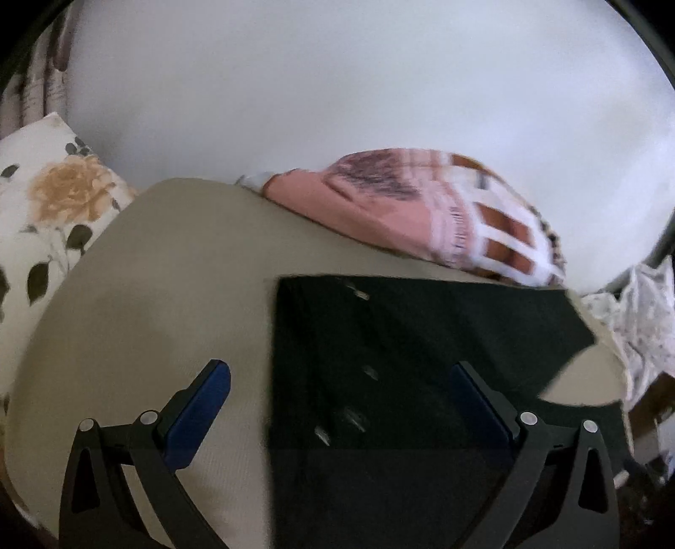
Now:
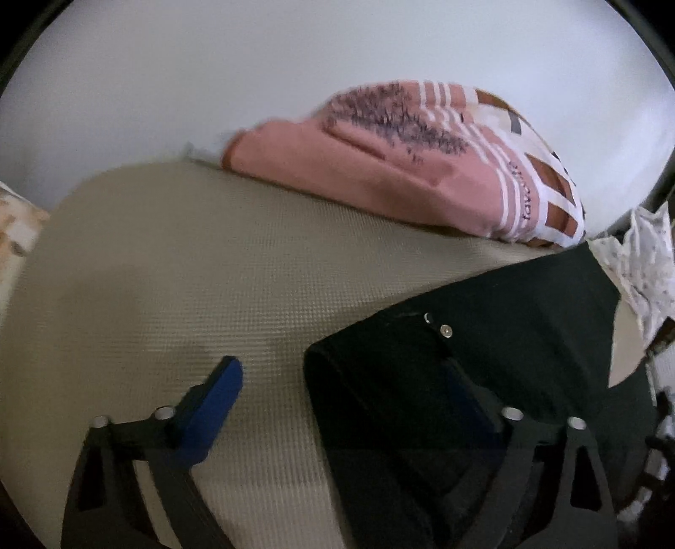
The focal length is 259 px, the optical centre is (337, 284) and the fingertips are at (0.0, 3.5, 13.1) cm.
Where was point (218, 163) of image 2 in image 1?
[259, 191]
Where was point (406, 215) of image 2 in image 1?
[366, 238]
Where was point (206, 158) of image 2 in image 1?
[252, 187]
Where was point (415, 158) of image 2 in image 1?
[371, 201]
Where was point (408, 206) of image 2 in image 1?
[364, 232]
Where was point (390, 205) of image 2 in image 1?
[353, 230]
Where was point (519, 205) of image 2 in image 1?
[449, 236]
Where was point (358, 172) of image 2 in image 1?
[336, 208]
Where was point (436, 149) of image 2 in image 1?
[393, 197]
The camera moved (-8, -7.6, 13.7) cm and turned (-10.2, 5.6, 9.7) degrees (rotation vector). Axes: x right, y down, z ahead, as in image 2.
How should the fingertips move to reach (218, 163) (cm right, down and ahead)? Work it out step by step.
Same point in image 1: (259, 191)
Lens distortion: too large to triangulate
Depth: about 23.7 cm
Right of the camera: about -12.8 cm
Down from the camera: about -13.1 cm
Offset = (right, down, depth) - fingertips = (-12.8, -13.1, 23.7) - (0.0, 3.5, 13.1) = (-12.8, -16.6, 10.6) cm
Is that point where the fingertips would close? no
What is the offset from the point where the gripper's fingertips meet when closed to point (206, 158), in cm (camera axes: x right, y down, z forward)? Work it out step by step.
Same point in image 1: (252, 187)
Lens distortion: too large to triangulate
Depth: about 23.8 cm
Right of the camera: about -14.6 cm
Down from the camera: about -14.0 cm
Offset = (right, down, depth) - fingertips = (-14.6, -14.0, 23.8) - (0.0, 3.5, 13.1) = (-14.6, -17.5, 10.7) cm
Is that point where the fingertips would close? no
